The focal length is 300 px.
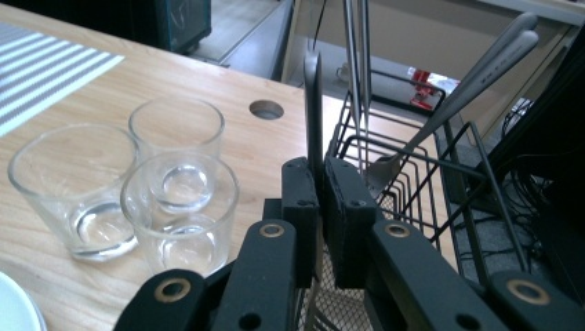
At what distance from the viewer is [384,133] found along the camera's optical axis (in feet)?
1.437

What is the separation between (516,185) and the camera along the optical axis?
4.340 feet

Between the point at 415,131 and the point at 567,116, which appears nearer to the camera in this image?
the point at 415,131

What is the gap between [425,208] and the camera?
0.341 metres

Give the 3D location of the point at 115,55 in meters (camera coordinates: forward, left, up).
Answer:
(0.461, 0.273, 0.170)

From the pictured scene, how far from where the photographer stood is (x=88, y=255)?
229 mm

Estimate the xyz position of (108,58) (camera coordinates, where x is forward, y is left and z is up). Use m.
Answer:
(0.451, 0.277, 0.162)

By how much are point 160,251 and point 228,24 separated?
249.7 centimetres

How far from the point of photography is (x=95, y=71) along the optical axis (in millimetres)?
421

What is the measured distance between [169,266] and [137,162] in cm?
7.4

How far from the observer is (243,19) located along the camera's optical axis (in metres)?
2.480

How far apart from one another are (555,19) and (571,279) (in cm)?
104.1

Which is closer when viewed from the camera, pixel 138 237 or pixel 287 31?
pixel 138 237

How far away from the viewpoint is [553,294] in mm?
52

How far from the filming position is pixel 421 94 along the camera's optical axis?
2.046 m

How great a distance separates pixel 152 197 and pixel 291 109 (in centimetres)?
25.7

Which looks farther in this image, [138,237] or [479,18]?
[479,18]
